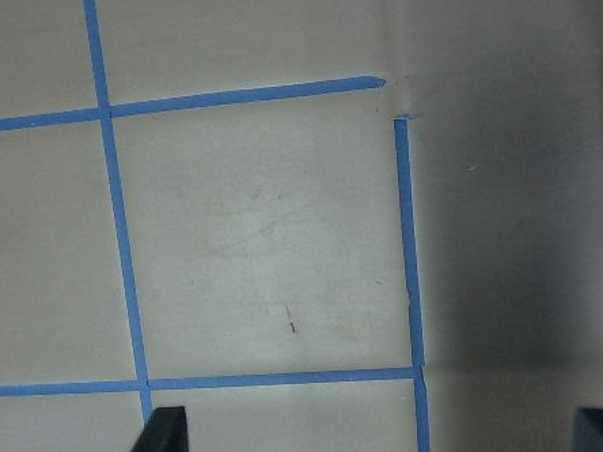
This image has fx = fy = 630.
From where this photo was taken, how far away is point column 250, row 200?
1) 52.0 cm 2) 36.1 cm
1
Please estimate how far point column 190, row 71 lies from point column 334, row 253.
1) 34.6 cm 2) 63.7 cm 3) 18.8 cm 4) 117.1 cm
3
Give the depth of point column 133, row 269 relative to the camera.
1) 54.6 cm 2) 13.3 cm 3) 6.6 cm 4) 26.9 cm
1
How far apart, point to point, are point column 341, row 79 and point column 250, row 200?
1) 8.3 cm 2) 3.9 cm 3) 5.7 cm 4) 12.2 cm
4
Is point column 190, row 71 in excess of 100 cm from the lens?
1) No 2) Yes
1
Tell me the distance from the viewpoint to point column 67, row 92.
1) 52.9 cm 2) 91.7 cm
1
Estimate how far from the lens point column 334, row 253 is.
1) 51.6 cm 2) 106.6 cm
1
